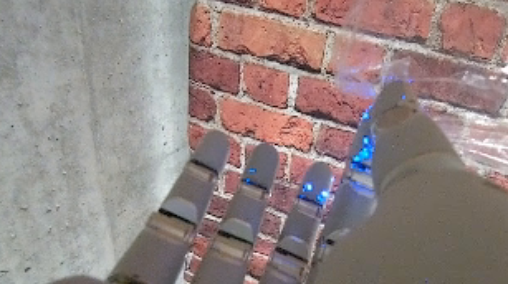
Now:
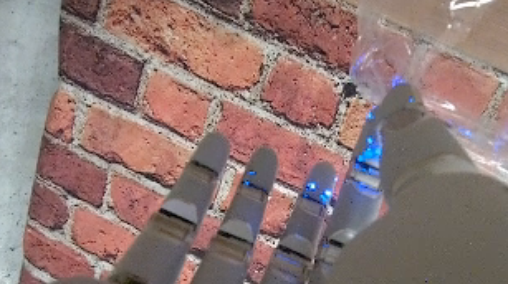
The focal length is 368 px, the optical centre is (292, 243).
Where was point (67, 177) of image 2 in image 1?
[211, 76]
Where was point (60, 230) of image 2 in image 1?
[212, 120]
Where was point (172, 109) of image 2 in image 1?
out of view
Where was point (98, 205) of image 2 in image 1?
[236, 92]
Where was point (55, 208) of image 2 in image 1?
[207, 103]
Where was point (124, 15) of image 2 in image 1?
out of view
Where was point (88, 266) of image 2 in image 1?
[236, 144]
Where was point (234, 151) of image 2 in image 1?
[332, 16]
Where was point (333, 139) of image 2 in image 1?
out of view
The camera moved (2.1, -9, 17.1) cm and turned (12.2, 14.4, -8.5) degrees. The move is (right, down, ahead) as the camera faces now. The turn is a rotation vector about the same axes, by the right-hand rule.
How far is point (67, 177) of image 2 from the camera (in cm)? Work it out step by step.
Match in image 1: (211, 76)
Lens distortion: small, but non-square pixels can throw off triangulation
Depth ≈ 50.4 cm
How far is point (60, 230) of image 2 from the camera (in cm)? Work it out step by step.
Match in image 1: (212, 120)
Lens distortion: small, but non-square pixels can throw off triangulation
Depth ≈ 53.4 cm
